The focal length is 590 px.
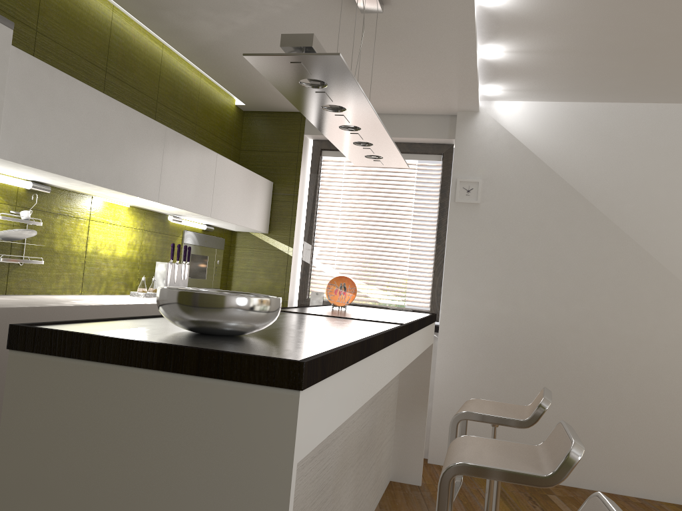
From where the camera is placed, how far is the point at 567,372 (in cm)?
421

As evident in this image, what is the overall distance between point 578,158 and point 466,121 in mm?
855

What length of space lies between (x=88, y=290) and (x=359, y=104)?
1.93m

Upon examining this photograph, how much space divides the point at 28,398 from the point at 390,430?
9.25ft

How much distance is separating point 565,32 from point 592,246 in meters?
1.63

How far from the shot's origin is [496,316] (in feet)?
14.3

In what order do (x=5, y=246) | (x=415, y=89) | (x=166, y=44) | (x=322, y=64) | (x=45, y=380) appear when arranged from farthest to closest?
1. (x=415, y=89)
2. (x=166, y=44)
3. (x=5, y=246)
4. (x=322, y=64)
5. (x=45, y=380)

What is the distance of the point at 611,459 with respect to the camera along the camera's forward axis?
4.10 metres

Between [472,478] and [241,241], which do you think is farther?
[241,241]

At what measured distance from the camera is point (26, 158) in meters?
2.34

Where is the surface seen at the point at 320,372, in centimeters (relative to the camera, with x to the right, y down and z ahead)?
(-4, 24, 120)

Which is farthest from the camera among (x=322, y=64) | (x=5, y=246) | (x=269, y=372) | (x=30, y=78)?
(x=5, y=246)

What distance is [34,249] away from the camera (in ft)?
9.39

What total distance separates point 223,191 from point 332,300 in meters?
1.21

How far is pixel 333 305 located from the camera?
11.1 ft

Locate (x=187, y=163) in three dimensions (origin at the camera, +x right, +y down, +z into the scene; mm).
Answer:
(-923, -555, 3551)

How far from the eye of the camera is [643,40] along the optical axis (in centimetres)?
322

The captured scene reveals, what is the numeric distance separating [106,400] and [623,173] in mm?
4002

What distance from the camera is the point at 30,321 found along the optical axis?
2.25m

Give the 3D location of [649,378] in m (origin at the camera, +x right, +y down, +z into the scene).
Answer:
(2.13, 0.85, 4.08)

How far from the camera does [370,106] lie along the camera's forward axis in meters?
2.33

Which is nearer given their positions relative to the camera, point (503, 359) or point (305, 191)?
point (503, 359)
